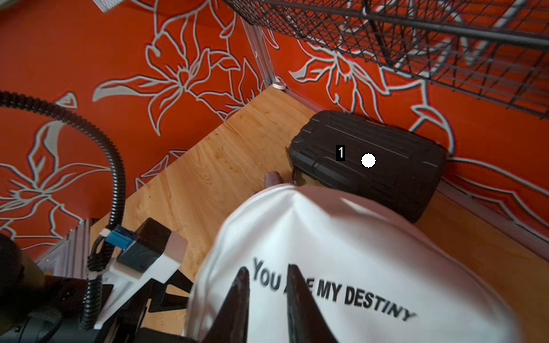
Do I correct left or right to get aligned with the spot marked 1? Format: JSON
{"value": "right"}
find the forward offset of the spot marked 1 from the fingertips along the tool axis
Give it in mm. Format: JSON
{"value_mm": 236}
